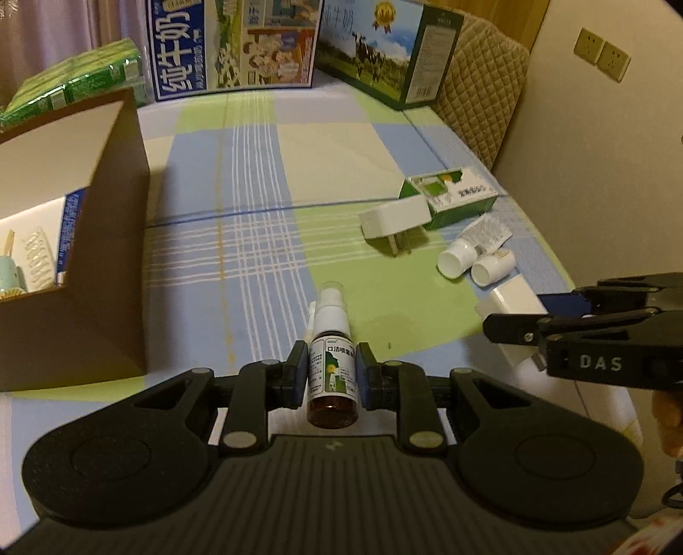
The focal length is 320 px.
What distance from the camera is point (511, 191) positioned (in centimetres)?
90.0

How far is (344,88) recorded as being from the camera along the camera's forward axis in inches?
20.70

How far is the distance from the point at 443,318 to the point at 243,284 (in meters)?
0.174

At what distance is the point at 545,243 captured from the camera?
0.351 metres

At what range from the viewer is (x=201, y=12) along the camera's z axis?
12.90 inches

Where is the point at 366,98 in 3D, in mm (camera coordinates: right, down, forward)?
(59, -309, 510)

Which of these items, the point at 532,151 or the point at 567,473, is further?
the point at 532,151

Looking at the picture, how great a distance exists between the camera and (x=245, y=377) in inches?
3.64

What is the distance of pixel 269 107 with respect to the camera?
1.460 feet

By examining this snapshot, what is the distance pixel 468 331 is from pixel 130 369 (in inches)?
10.75

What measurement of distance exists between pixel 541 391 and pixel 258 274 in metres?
0.276

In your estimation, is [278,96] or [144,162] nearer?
[144,162]

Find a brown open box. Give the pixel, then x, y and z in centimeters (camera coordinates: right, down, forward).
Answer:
(85, 239), at (-13.2, -1.7, 13.1)

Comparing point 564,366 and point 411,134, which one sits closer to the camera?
point 564,366

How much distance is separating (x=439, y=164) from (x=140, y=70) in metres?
0.495

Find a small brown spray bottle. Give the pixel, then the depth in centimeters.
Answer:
(332,371), 13.0 centimeters

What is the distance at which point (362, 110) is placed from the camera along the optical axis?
0.476 metres

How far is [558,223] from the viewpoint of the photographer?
0.748 meters

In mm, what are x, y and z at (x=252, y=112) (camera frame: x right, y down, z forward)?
(-123, -241, 430)
